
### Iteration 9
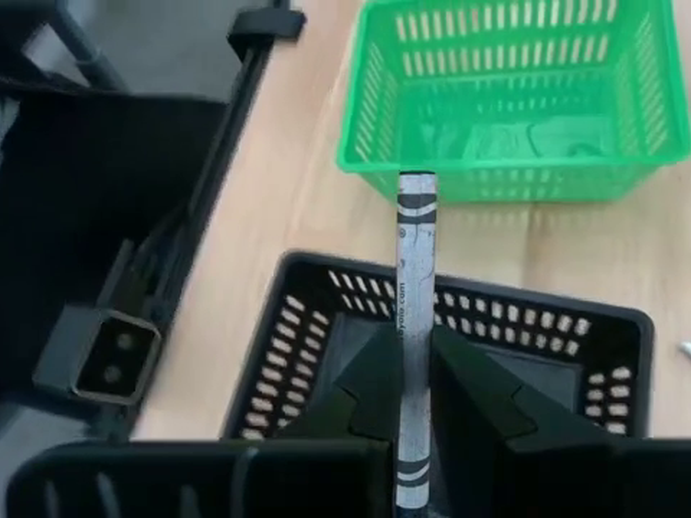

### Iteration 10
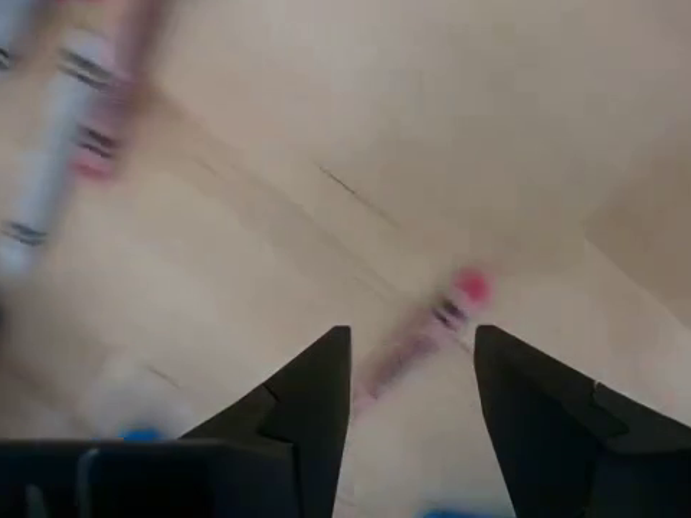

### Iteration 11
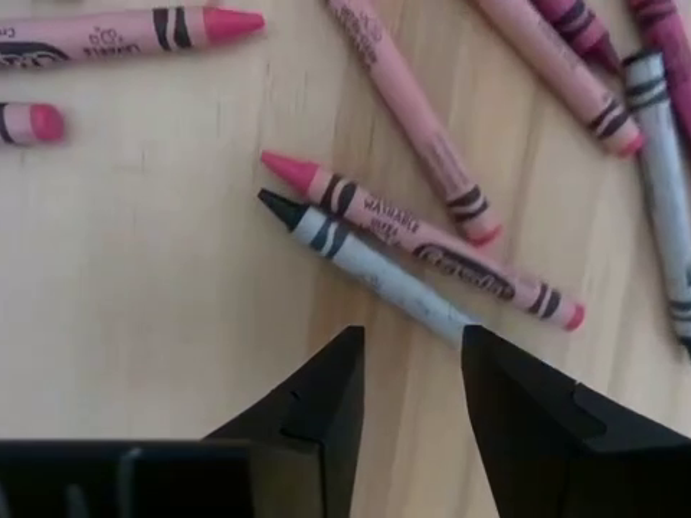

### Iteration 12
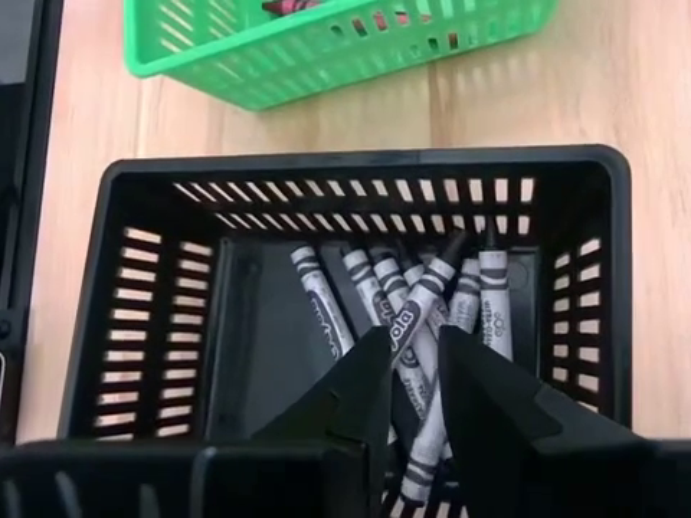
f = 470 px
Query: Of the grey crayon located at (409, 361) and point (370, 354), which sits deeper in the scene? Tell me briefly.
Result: The farther one is the grey crayon located at (409, 361).
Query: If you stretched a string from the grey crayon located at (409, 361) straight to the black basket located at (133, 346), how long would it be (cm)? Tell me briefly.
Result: 9 cm or so.
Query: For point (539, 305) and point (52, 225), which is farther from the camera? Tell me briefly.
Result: That's point (52, 225).
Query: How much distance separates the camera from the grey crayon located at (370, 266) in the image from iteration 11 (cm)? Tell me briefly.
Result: That's 11 cm.
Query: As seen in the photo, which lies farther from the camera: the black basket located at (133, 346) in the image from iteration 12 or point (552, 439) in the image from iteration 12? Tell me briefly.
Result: The black basket located at (133, 346) in the image from iteration 12 lies farther out.
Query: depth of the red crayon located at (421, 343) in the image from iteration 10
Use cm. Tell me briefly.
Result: Its depth is about 14 cm.
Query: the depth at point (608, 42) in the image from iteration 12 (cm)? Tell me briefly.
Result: About 16 cm.
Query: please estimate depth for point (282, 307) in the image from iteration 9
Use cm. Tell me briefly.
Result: Roughly 22 cm from the viewpoint.
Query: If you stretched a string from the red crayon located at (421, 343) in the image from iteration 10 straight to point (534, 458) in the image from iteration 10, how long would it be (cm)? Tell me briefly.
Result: It comes to 7 cm.
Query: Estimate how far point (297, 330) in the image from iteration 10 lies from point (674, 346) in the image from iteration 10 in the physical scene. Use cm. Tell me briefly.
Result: The distance is about 11 cm.
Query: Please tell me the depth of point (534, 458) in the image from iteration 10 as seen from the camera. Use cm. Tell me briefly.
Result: Its depth is about 7 cm.
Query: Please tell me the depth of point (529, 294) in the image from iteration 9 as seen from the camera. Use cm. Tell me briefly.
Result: Maybe 19 cm.
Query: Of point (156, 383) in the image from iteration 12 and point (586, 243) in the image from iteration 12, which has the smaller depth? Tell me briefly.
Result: It's point (586, 243) in the image from iteration 12.
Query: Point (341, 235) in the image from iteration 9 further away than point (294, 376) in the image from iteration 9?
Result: Yes.
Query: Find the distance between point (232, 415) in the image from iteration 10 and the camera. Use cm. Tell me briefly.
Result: About 6 cm from the camera.
